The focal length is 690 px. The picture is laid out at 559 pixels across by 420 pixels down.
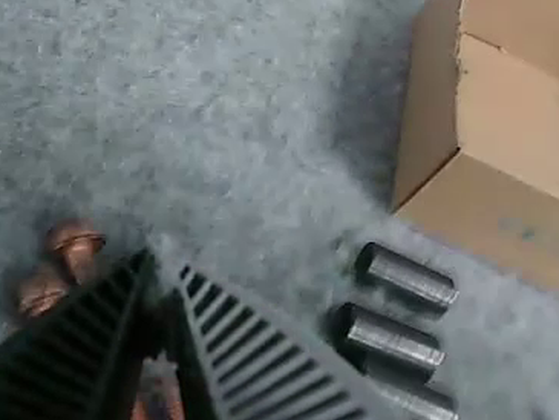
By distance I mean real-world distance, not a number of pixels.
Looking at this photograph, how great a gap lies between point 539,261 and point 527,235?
0.017 metres

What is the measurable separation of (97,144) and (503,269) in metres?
0.175

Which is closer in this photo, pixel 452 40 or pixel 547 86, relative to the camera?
pixel 452 40

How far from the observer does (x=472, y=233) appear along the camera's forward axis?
291 mm

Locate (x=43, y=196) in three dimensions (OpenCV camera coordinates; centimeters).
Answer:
(-8.2, -0.4, 23.5)

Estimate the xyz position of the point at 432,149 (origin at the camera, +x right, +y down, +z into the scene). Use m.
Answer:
(0.059, -0.024, 0.277)

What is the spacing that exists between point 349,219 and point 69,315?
7.49 inches

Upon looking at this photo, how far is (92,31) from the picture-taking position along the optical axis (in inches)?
11.21

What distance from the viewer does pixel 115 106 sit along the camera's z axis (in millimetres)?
268

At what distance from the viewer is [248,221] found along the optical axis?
0.868 ft

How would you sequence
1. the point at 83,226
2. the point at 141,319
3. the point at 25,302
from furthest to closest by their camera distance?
the point at 83,226
the point at 25,302
the point at 141,319

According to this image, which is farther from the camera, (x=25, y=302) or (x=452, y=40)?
(x=452, y=40)

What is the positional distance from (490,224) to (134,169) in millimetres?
141

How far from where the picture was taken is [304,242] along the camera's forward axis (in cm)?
27.0

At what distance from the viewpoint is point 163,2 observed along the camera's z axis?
12.29 inches

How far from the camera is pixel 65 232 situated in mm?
228

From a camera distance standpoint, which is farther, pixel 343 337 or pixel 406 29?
pixel 406 29

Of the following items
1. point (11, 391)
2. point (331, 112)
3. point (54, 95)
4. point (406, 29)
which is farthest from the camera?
point (406, 29)

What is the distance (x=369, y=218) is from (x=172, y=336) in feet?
0.602

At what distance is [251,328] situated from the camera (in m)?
0.104

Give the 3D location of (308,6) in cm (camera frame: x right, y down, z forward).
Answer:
(1.5, -10.4, 35.2)

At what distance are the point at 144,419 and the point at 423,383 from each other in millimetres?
97

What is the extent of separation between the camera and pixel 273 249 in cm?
26.2
